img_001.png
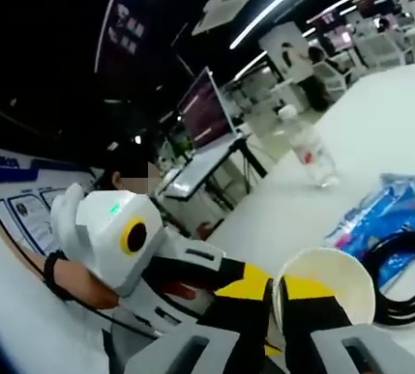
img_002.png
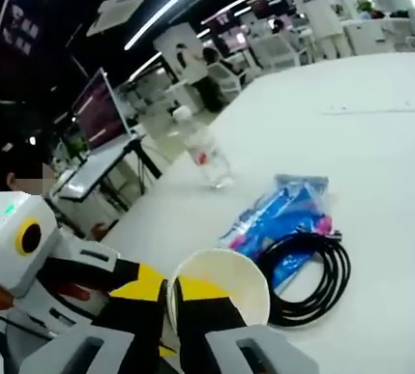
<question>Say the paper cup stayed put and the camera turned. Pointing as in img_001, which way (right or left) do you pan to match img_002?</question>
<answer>right</answer>
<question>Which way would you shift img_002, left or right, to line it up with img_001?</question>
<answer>right</answer>
